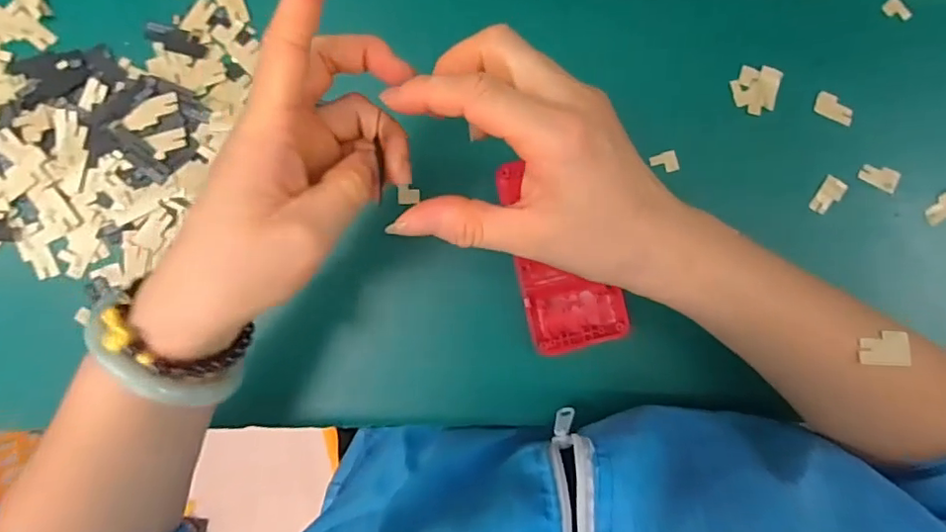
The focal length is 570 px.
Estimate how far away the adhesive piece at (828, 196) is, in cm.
38.9
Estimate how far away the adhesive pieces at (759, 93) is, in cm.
38.9
